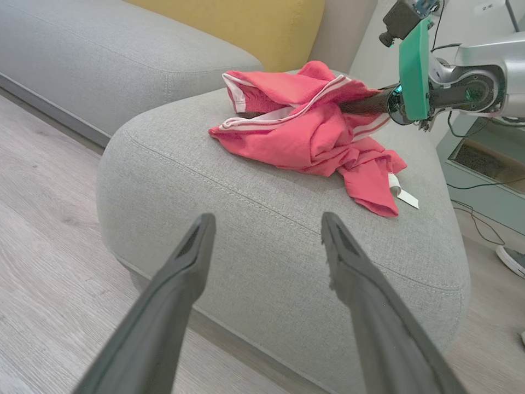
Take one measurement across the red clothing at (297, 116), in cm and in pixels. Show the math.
True span ≈ 28.3 cm
Edges: (227, 87), (403, 161)
Span in pixels = √((403 - 227)² + (161 - 87)²) = 191 px
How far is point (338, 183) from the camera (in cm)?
36.2
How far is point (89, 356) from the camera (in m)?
0.421
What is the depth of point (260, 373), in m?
0.479
